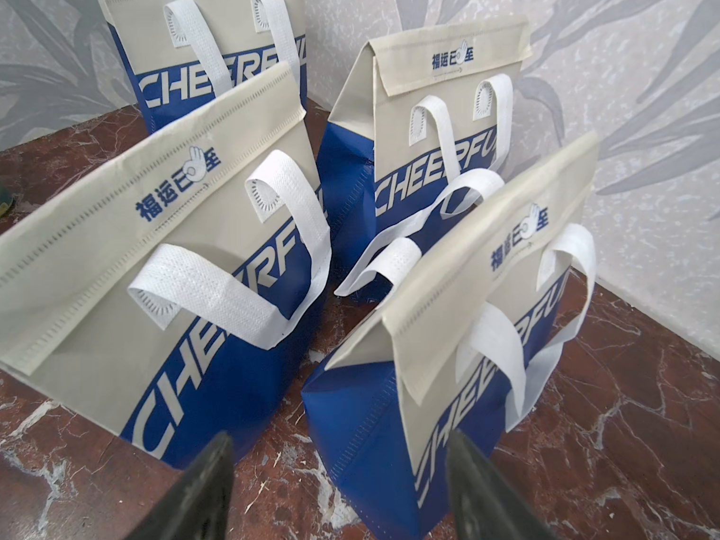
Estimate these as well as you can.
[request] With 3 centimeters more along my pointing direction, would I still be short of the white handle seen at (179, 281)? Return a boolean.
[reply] True
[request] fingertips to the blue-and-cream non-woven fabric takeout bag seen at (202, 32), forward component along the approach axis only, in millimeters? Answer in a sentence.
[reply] The along-axis distance from the fingertips to the blue-and-cream non-woven fabric takeout bag seen at (202, 32) works out to 302 millimeters.
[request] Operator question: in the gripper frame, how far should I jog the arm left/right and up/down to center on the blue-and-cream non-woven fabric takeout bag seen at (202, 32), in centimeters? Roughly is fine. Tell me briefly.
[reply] It's 13 centimeters to the left and 14 centimeters up.
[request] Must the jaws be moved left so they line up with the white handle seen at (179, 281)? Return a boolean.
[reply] True
